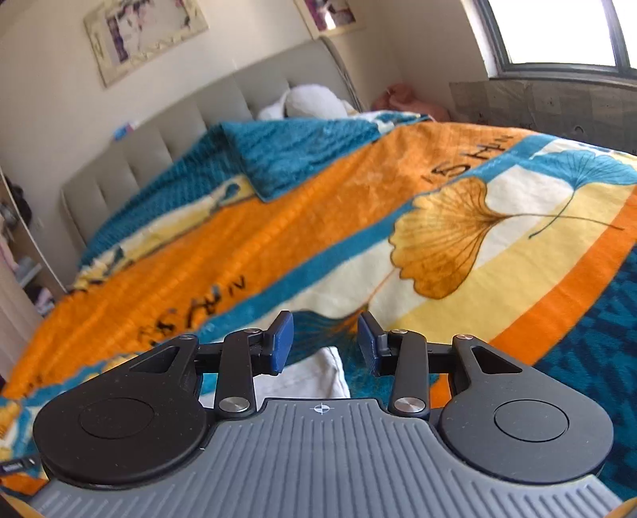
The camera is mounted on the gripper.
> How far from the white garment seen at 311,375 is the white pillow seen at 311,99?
124.4 centimeters
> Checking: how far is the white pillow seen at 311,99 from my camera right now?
121.2 centimeters
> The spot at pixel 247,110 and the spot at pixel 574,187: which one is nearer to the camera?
the spot at pixel 574,187
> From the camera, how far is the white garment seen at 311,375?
25.4 centimeters
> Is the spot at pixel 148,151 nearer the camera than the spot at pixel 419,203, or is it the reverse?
the spot at pixel 419,203
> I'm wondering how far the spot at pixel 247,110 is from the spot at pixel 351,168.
93.3 centimeters
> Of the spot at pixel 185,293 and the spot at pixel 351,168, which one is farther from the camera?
the spot at pixel 351,168
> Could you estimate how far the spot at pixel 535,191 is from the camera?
32.7 centimeters
